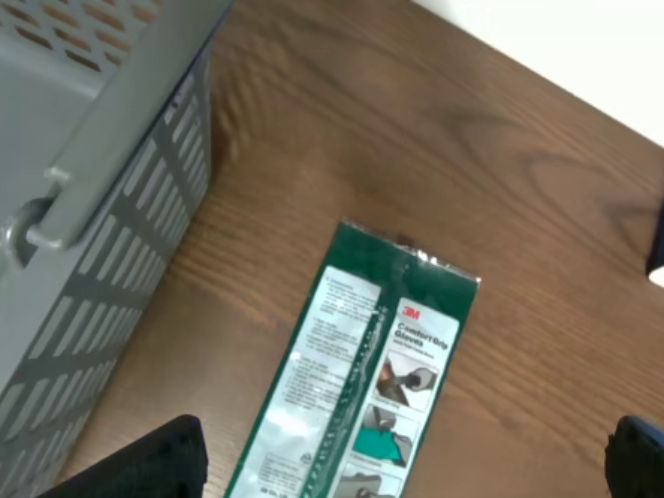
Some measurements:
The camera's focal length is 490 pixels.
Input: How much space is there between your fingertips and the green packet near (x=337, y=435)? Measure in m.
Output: ~0.323 metres
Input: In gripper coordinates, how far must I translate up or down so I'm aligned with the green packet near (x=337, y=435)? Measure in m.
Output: down by 0.224 metres
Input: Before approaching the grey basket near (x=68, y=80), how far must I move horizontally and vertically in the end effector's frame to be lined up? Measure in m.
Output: left by 0.260 metres, up by 0.040 metres
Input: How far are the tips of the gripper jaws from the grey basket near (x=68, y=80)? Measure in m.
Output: ~0.418 metres
